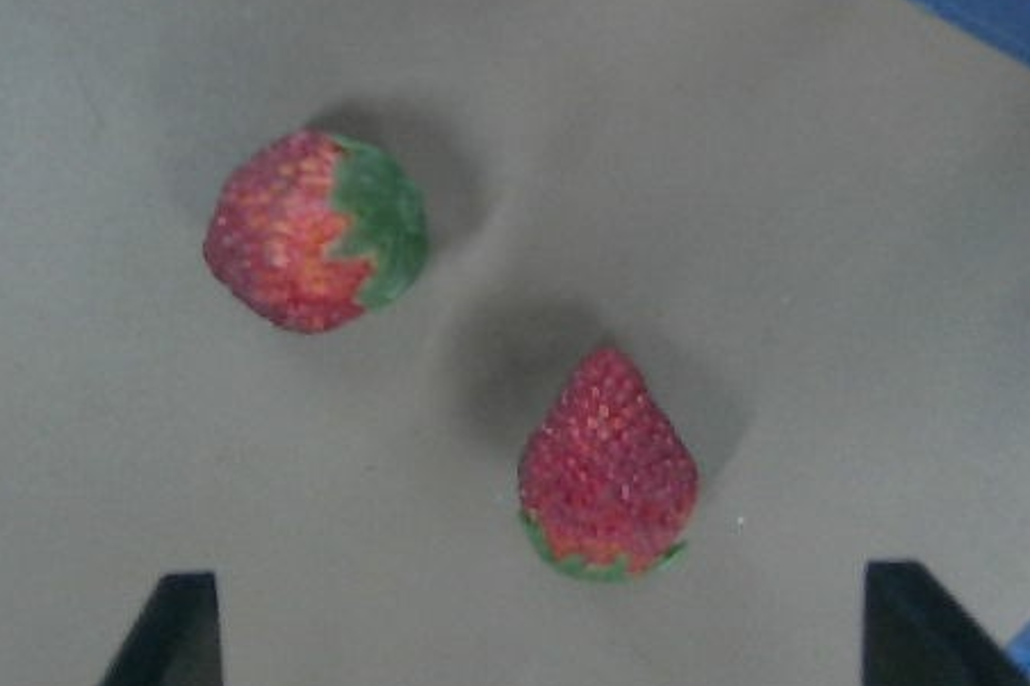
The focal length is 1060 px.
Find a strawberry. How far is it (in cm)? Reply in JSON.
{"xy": [611, 479], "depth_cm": 17.3}
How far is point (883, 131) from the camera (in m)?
0.174
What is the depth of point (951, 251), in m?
0.181
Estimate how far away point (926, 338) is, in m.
0.187
